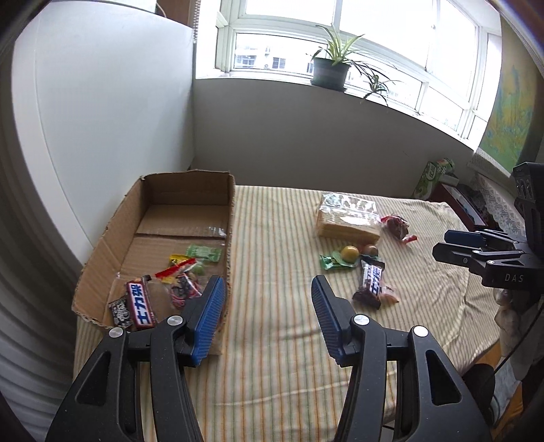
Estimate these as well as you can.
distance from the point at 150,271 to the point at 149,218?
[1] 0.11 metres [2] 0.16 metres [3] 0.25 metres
1
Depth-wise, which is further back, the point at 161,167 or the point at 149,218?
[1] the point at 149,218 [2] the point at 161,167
2
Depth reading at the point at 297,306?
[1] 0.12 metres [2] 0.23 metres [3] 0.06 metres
2
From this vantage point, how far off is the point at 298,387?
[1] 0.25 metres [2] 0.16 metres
2
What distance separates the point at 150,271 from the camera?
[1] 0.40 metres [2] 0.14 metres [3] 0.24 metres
3
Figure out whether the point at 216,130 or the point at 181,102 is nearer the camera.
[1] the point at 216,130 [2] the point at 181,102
2
